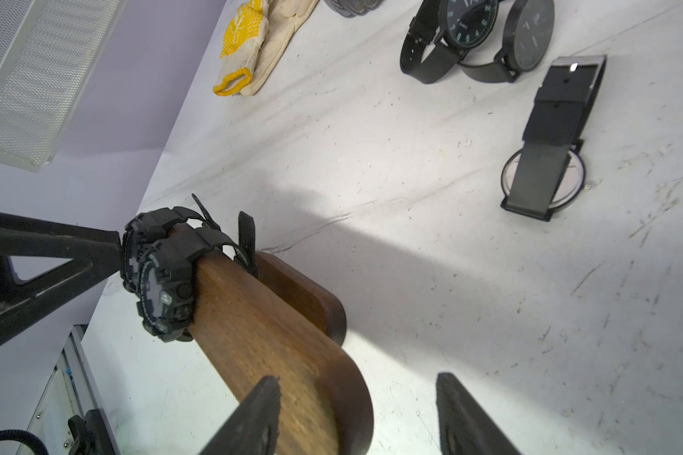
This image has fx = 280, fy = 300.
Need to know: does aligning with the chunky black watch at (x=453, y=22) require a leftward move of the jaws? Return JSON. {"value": false}
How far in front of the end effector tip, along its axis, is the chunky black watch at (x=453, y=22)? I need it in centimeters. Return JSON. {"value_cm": 15.0}
